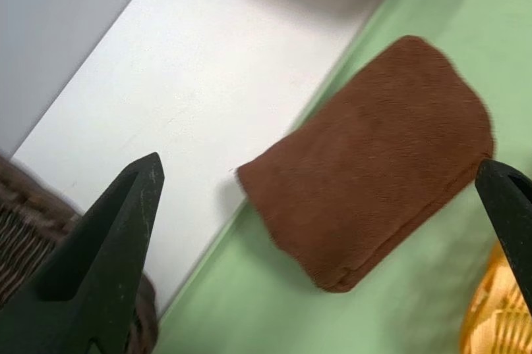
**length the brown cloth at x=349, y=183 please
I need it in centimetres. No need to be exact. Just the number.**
12

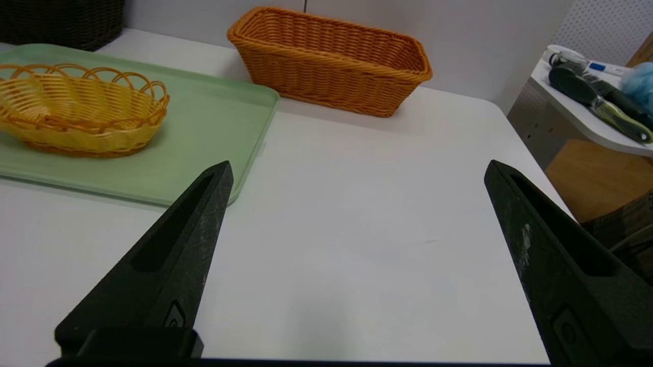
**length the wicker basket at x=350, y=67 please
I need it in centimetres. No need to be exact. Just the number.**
26

